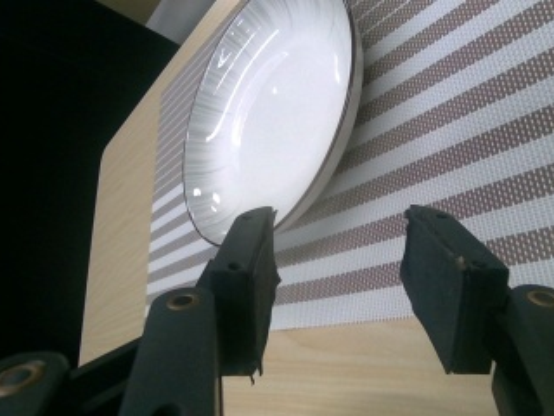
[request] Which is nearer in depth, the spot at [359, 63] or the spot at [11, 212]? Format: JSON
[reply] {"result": "spot at [359, 63]"}
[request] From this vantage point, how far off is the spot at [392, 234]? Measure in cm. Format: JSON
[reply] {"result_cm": 18.3}
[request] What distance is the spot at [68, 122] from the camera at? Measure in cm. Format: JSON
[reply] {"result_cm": 131.5}
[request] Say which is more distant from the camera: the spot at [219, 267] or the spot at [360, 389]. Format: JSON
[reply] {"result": "spot at [360, 389]"}
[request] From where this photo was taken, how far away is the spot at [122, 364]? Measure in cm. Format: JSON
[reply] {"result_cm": 6.7}
